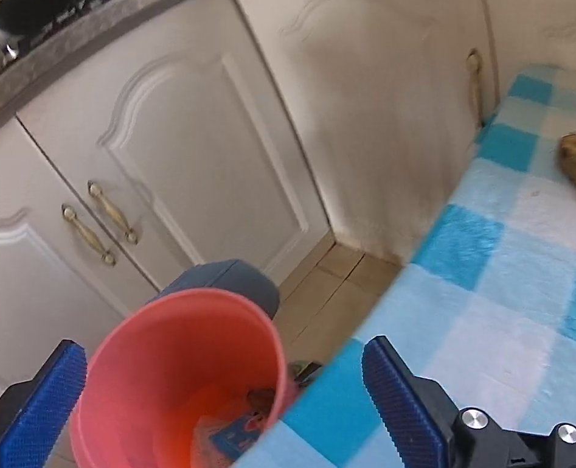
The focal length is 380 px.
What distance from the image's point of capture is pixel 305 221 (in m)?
0.88

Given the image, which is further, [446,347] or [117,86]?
[117,86]

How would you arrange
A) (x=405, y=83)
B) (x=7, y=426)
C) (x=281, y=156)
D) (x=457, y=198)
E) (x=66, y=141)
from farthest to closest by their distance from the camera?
(x=281, y=156)
(x=405, y=83)
(x=66, y=141)
(x=457, y=198)
(x=7, y=426)

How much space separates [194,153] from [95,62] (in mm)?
231

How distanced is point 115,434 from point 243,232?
0.48 metres

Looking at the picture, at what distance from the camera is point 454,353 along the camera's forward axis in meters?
0.17

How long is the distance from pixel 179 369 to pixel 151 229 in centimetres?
26.2

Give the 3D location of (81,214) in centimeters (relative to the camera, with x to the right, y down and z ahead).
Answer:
(-30.7, -3.1, 50.0)

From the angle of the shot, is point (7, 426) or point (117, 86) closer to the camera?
point (7, 426)

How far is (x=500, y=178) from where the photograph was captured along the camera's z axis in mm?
238

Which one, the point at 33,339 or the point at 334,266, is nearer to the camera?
the point at 33,339

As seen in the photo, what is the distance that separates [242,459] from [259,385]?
0.33 meters

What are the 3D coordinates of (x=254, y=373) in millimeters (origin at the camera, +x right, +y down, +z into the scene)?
(-39, 179, 458)

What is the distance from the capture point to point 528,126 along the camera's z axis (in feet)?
0.87

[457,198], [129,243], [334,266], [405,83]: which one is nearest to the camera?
[457,198]

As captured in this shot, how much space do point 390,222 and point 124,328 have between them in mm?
580

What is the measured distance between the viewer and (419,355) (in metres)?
0.17

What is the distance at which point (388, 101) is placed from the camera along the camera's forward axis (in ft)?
1.79

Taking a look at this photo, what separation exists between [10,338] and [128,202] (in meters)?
0.30

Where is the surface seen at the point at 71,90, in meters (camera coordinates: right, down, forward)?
(-0.294, -0.205, 0.433)

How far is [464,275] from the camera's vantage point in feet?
0.64

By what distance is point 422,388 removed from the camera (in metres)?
0.09

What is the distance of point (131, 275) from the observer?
0.59m
